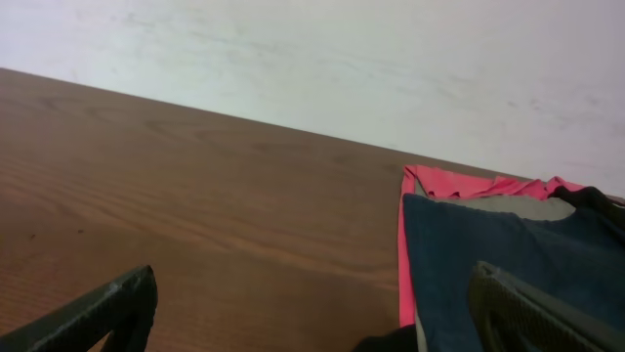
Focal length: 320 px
- Which lies at a shorter distance from the camera: the point at 125,297 or the point at 142,74?
= point at 125,297
- The point at 120,120 is how far from the camera (cm)? Leave out the unit.
= 52.8
- camera distance: the point at 16,198 less than the point at 599,212?
= Yes.
- whats closer to the camera the point at 573,327 or the point at 78,239
= point at 573,327
- Kindly provide the distance between the point at 573,327 and the point at 125,297. In cm, please. Leave out the unit.
= 10.2
